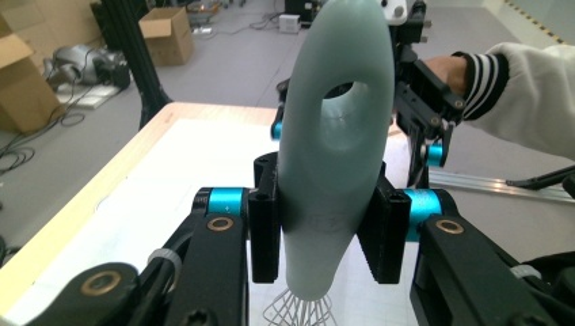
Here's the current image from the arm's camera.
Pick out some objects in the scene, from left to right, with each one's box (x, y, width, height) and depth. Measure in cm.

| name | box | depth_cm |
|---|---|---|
| cardboard box | [0, 15, 64, 119] | 170.3 |
| cardboard box | [140, 8, 54, 59] | 217.1 |
| white power adapter box | [279, 14, 22, 20] | 276.3 |

